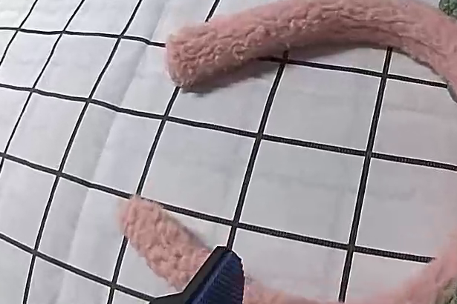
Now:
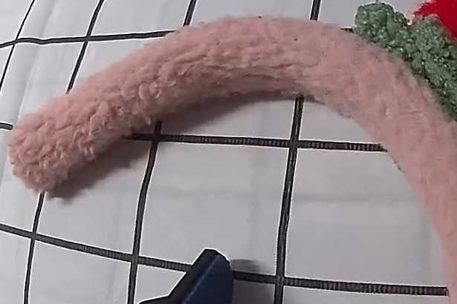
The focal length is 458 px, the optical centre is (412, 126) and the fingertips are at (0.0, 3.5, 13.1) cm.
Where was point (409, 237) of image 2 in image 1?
[454, 139]
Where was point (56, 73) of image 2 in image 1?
[192, 9]
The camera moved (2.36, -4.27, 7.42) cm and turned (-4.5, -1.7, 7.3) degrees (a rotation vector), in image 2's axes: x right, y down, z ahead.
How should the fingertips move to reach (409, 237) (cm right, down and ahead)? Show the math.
In image 1: (454, 139)
Lens distortion: small
With the camera's turn undone = (454, 139) rotated by (4.5, 1.7, -7.3) degrees = (467, 97)
Parallax in y = 97 − 237 = -140 px
Pixels from centre = 97 − 126 = -29 px
Depth = (focal length × move down − pixels from centre × move ahead) / parallax = (458 × (-4.27) − (-29) × 7.42) / (-140) = (-1955.66 − (-215.18)) / (-140) = -1740.48 / (-140) = 12.4 cm
Right of the camera = (x − centre x) × depth / focal length = (409 − 412) × 12.4 / 458 = -0.1 cm
Down from the camera = (y − centre y) × depth / focal length = (237 − 126) × 12.4 / 458 = 3.0 cm
Offset = (right, down, depth) − fingertips = (-0.1, 3.0, 12.4) − (0.0, 3.5, 13.1) = (-0.1, -0.5, -0.7) cm
Between the fingers? yes
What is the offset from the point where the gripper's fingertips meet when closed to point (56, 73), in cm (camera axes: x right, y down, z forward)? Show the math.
In image 1: (192, 9)
Lens distortion: too large to triangulate
Depth by eye ≈ 13.7 cm
Right of the camera ≈ -13.8 cm
Down from the camera ≈ -2.1 cm
Offset = (right, down, depth) − fingertips = (-13.8, -2.1, 13.7) − (0.0, 3.5, 13.1) = (-13.8, -5.6, 0.6) cm
Between the fingers? no
